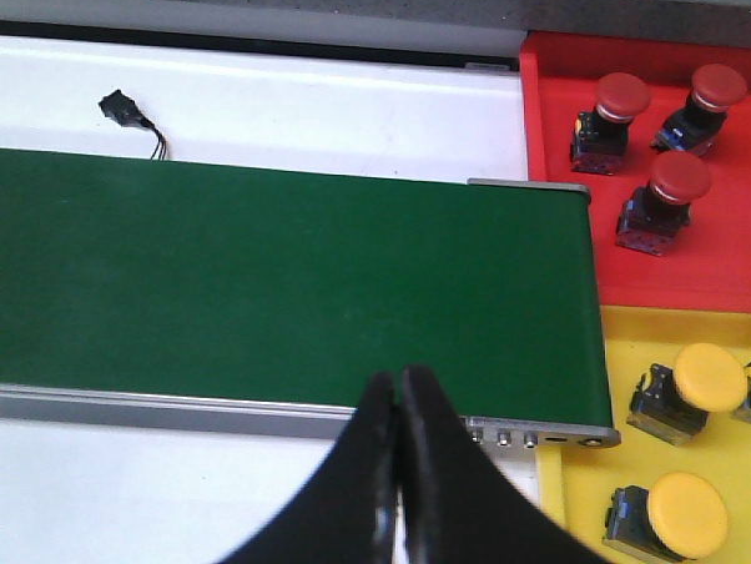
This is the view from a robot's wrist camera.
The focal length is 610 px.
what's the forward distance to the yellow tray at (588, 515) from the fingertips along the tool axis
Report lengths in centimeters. around 17.6 centimeters
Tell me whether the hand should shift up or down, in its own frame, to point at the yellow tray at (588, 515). down
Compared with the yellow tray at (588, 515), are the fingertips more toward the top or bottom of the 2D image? top
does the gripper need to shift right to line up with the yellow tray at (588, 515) yes
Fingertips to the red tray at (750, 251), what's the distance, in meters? around 0.418 meters
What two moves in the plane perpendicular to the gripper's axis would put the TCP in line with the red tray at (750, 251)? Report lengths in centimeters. 25.7 centimeters right, 8.7 centimeters down
